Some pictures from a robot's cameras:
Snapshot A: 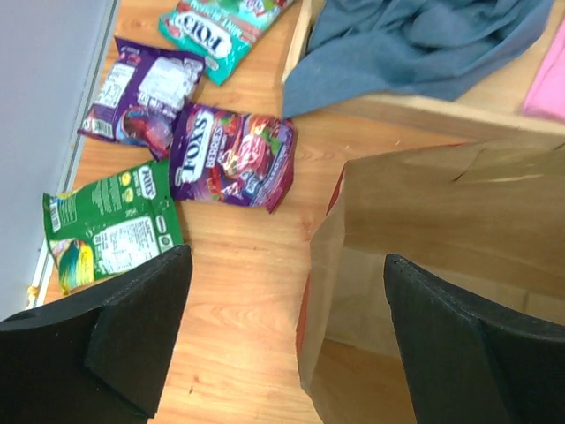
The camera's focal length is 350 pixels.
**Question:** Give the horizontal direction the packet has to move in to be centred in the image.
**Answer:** right

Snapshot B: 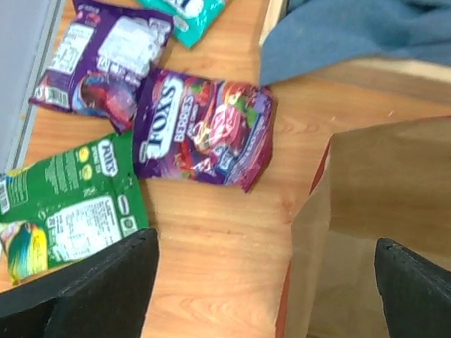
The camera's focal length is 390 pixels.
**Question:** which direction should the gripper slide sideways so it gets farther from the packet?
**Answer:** right

